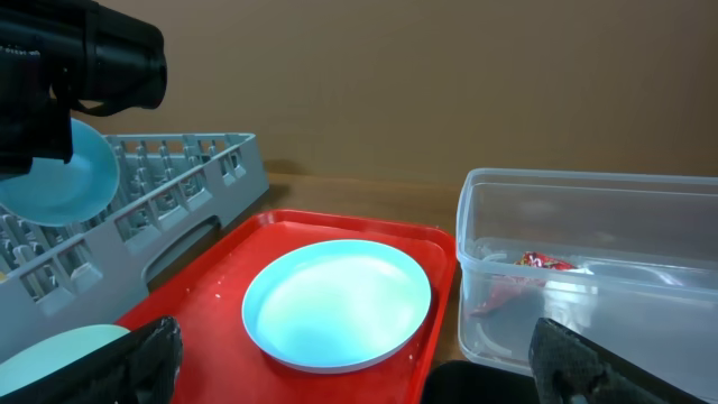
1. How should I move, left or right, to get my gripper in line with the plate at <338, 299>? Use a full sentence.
To line up with the plate at <338, 299>, the gripper must shift left.
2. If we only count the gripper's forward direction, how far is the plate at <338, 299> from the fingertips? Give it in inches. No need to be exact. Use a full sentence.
Counting only the direction the gripper points, the plate at <338, 299> is ahead of the jaw tips by 9 inches.
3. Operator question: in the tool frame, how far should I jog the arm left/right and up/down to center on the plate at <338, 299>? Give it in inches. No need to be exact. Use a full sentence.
The sideways and vertical offset from the gripper's axis to the plate at <338, 299> is 1 inch to the left and 7 inches down.
